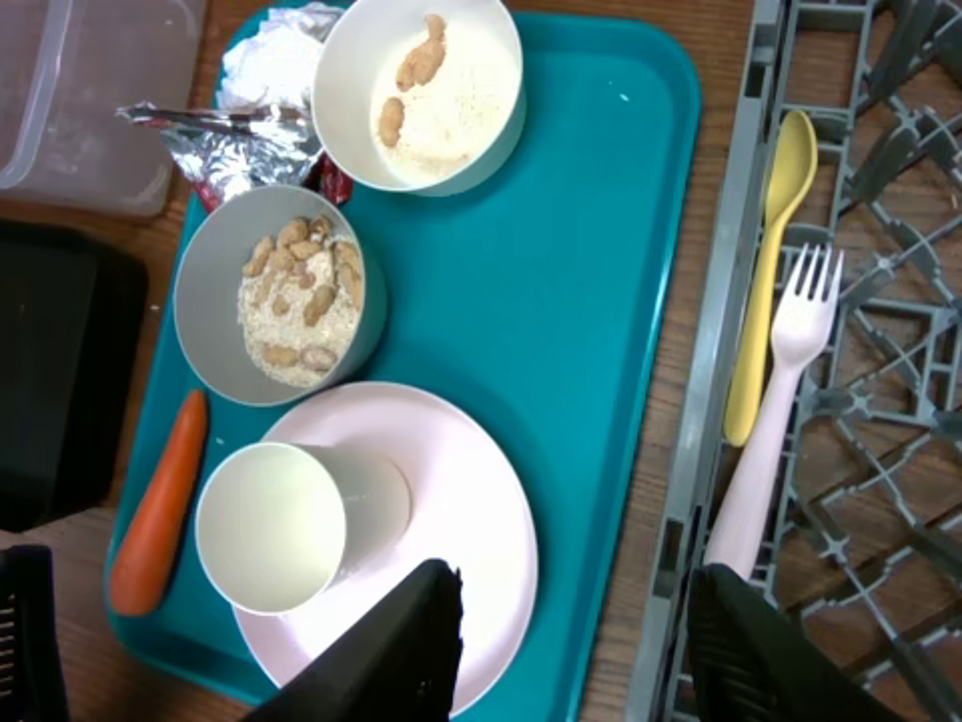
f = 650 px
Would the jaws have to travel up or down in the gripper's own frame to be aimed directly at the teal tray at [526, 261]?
In gripper coordinates, the vertical direction toward the teal tray at [526, 261] is down.
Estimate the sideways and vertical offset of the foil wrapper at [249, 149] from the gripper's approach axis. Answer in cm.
It's 18.1 cm to the left and 2.7 cm up.
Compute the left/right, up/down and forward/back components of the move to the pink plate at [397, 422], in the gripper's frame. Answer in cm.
The TCP reaches the pink plate at [397, 422] after a tool-frame translation of 9.8 cm to the left, 11.2 cm down and 24.3 cm forward.
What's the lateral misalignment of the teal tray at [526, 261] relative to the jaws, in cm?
2.7 cm to the left or so.
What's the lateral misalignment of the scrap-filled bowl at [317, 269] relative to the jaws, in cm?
15.1 cm to the left or so.
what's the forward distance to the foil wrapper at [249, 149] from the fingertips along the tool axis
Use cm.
The foil wrapper at [249, 149]: 30.1 cm.
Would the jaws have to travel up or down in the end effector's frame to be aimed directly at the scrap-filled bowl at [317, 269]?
You'd move down.
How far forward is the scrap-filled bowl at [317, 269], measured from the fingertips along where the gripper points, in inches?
The scrap-filled bowl at [317, 269]: 11.6 in.
